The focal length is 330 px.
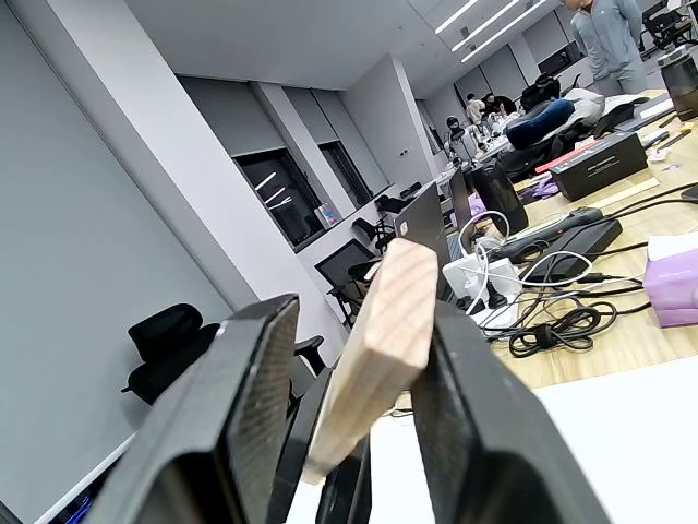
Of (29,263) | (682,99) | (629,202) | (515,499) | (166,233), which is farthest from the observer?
(166,233)

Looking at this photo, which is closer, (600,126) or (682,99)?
(682,99)

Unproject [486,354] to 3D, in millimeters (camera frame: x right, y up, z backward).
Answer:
(28, -15, -67)

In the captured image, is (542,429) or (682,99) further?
(682,99)

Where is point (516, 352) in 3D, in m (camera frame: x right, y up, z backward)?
(0.254, -0.107, -0.501)

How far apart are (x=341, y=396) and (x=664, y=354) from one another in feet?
1.504

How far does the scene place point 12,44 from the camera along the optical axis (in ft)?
4.203

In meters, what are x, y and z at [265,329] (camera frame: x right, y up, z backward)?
(-0.019, -0.011, -0.074)

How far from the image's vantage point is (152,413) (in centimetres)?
5.8

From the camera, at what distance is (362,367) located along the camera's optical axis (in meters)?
0.066

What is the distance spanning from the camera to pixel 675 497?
0.243 metres

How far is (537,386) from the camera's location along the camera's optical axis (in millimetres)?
427

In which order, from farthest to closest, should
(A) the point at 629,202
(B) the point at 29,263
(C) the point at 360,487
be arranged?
(B) the point at 29,263 → (A) the point at 629,202 → (C) the point at 360,487

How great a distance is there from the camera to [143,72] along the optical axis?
1488mm

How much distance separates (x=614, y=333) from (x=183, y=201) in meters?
1.619

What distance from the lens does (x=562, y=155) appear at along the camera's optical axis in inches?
54.37

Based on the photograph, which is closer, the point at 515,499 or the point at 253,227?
the point at 515,499

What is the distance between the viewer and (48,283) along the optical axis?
1.208m

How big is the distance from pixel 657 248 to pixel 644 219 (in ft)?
0.922

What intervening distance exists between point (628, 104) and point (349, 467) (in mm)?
1810

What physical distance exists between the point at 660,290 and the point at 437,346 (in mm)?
456

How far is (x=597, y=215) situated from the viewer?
69.4 centimetres

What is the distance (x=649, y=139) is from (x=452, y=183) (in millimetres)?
605
